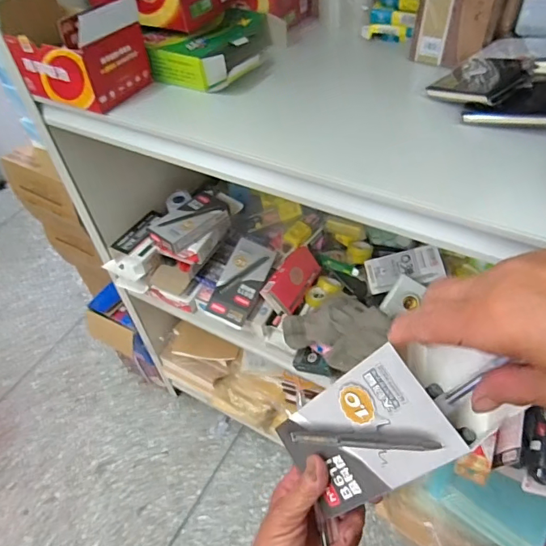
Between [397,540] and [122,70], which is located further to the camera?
[397,540]

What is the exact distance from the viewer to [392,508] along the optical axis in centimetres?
108.8

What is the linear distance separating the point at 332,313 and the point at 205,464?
31.14 inches

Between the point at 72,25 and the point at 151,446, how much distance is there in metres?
1.188

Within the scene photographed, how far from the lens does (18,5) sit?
0.631m

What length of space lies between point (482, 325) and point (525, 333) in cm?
1.9

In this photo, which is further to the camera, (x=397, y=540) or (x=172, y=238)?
(x=397, y=540)

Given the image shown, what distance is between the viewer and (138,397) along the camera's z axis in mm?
1520

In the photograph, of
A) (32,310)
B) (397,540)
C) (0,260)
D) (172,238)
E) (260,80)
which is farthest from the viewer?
(0,260)

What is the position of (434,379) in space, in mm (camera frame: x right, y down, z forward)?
(113, 74, 316)

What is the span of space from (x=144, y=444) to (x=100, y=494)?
0.571ft

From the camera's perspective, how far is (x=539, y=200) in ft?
1.686

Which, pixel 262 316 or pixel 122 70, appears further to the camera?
pixel 262 316

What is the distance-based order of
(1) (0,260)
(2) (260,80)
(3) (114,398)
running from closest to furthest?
(2) (260,80), (3) (114,398), (1) (0,260)

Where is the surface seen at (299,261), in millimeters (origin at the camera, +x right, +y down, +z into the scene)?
(55, -25, 950)

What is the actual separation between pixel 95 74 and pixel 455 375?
57.8 cm

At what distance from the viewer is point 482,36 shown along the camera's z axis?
0.635 m

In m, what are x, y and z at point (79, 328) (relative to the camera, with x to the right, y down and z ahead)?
(-0.738, 0.211, 1.721)

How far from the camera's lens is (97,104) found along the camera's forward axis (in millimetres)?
631

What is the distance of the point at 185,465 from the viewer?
4.443ft

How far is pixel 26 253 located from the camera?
2.012 meters

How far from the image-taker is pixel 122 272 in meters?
0.984

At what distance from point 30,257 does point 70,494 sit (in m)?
1.081
